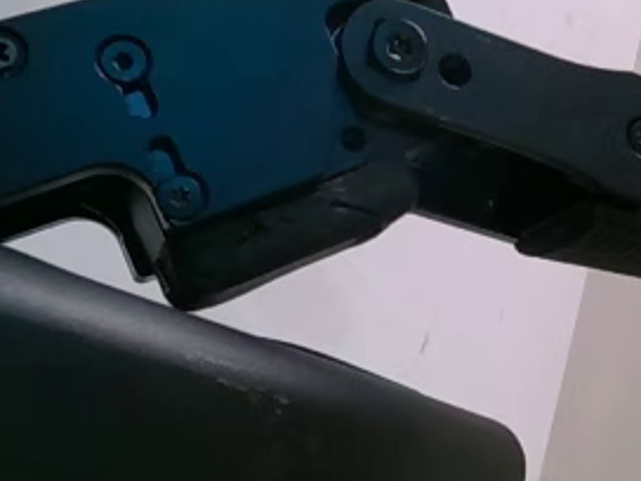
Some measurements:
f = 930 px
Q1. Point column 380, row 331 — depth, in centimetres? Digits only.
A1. 42.9

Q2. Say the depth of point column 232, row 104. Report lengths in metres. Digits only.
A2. 0.083

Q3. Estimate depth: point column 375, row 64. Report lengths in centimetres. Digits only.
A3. 8.4

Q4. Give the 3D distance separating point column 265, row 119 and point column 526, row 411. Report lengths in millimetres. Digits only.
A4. 554

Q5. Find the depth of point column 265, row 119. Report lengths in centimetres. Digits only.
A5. 8.4

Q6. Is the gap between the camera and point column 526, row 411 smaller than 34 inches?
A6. Yes.

